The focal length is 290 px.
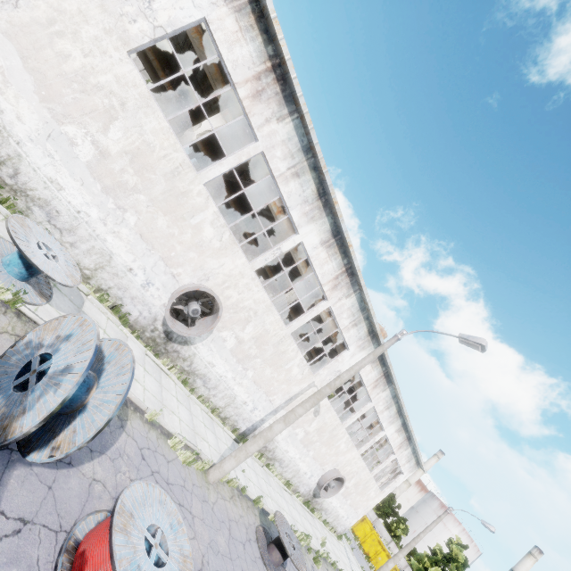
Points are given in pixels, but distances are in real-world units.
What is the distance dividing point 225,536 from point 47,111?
44.0ft

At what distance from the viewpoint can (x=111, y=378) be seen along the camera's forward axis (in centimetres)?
484

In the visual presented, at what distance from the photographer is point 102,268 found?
1013 cm

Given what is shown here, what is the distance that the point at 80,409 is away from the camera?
4.63m

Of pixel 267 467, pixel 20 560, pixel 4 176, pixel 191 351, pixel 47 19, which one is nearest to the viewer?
pixel 20 560

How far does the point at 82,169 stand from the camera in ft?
29.2

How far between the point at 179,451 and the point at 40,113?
10674 millimetres

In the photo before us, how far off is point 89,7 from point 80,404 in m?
10.1

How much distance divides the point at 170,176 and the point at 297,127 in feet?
16.9

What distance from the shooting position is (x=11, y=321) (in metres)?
5.98

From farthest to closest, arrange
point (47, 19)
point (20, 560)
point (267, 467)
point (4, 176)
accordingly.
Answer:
point (267, 467) > point (4, 176) > point (47, 19) > point (20, 560)

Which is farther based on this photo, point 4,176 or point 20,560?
point 4,176

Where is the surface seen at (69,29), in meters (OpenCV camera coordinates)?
(-5.84, -6.90, 7.71)

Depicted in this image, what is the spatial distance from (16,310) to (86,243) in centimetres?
395

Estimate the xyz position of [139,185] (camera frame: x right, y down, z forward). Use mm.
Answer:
(-4938, -3398, 9664)

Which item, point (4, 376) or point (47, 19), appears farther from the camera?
point (47, 19)

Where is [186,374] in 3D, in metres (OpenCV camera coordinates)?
(-4.53, 4.08, 13.11)

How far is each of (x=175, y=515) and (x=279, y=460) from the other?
14.4 meters

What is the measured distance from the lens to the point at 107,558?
4078 millimetres

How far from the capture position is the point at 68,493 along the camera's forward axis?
15.9 ft

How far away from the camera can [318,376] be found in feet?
55.0

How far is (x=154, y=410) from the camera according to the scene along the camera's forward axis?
8.60 metres

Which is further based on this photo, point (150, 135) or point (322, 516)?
point (322, 516)
